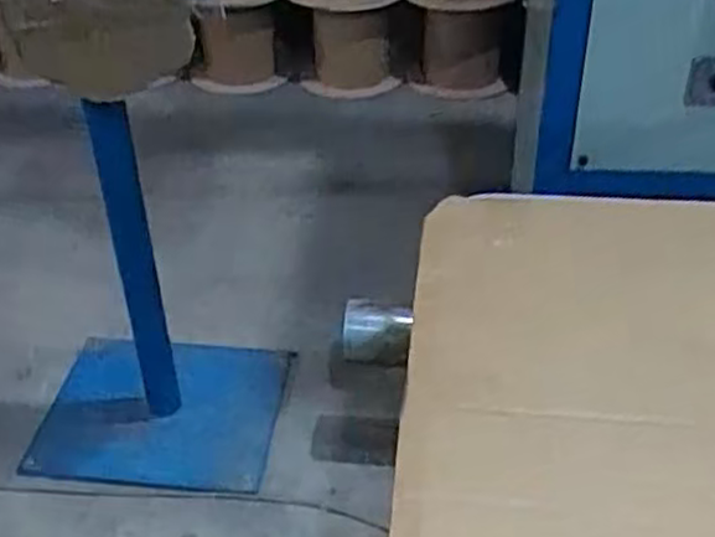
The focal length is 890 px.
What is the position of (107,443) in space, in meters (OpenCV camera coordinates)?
(-0.470, 0.328, 1.638)

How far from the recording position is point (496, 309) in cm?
77.3

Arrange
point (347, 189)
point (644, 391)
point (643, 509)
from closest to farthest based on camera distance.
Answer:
point (643, 509) → point (644, 391) → point (347, 189)

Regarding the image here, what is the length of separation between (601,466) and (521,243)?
0.885 ft

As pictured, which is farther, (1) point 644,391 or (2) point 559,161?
(2) point 559,161

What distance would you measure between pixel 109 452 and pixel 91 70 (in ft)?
2.343

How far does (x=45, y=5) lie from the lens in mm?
1144

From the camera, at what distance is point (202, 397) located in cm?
170.7

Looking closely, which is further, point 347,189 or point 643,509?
point 347,189

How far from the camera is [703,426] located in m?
0.685

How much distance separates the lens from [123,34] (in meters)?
1.202

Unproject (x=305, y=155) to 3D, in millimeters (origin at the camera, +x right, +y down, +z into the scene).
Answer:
(-149, -321, 2524)

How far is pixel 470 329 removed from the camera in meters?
0.753

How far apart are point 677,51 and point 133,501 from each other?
116.4cm

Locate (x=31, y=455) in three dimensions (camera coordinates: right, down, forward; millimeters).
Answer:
(-603, 346, 1604)

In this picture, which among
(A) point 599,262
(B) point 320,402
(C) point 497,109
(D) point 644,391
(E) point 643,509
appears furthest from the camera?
(C) point 497,109

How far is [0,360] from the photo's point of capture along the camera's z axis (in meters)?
1.786

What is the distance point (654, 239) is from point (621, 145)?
26.82 inches

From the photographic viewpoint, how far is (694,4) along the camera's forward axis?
1365mm

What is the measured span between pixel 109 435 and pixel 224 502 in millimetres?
283

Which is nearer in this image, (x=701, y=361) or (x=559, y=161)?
(x=701, y=361)

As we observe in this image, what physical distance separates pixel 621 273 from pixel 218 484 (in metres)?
0.966

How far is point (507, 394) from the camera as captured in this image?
0.695 metres
